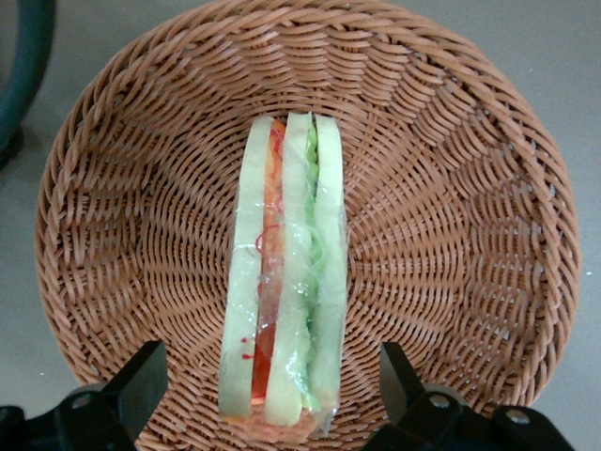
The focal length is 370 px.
With the gripper not moving, is it right or left that the basket located at [487, 234] must go in the image to align with it?
Left

Does the basket located at [487, 234] appear to the left or to the right of the sandwich located at [284, 282] in the frame?
Right

